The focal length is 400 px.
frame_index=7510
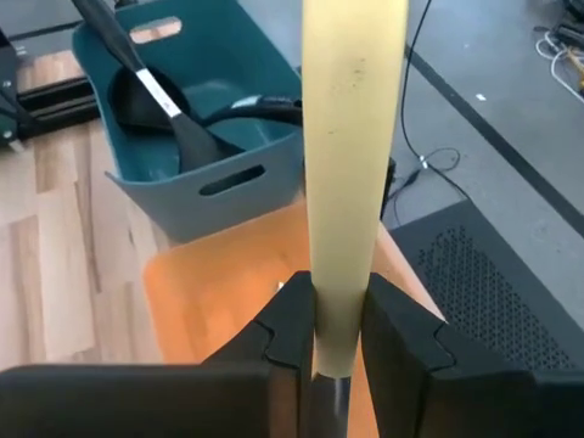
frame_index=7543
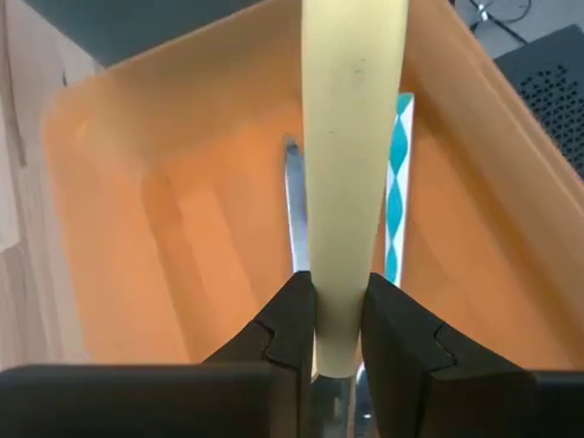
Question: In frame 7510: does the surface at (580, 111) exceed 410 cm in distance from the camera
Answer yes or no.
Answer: No

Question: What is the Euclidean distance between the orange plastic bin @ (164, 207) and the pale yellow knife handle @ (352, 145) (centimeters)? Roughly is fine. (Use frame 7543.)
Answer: 18

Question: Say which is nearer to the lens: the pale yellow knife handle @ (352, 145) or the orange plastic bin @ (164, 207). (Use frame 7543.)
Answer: pale yellow knife handle

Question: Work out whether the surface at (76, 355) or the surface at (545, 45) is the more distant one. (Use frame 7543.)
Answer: surface at (545, 45)

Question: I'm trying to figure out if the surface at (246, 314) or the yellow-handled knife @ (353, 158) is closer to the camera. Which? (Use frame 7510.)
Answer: yellow-handled knife @ (353, 158)

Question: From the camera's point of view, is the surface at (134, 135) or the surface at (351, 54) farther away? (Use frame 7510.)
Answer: surface at (134, 135)

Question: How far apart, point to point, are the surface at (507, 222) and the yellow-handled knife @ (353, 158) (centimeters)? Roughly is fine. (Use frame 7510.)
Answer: 151

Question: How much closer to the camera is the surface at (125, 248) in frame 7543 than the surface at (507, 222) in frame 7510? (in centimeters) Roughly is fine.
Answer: 118

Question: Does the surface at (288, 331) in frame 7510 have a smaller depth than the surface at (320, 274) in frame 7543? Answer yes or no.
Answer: Yes

